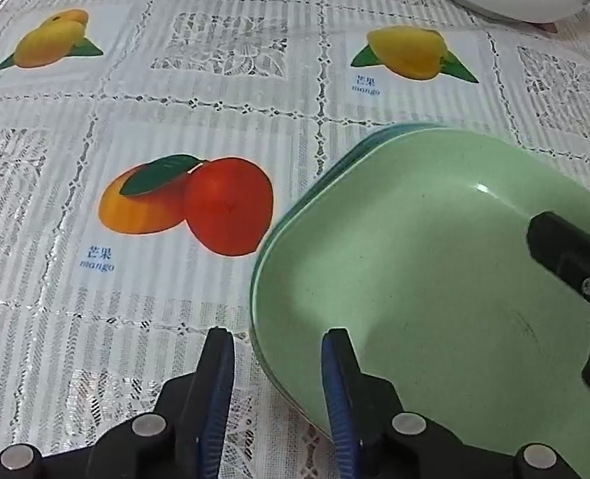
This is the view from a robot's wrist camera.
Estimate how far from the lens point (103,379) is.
Depth: 15.9 cm.

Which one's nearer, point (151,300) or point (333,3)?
Point (151,300).

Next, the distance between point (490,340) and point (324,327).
About 6.8 cm, straight-line.

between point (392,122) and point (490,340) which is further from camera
Point (392,122) lies farther out.

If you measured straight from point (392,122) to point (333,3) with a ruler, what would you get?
12.3 cm or so.

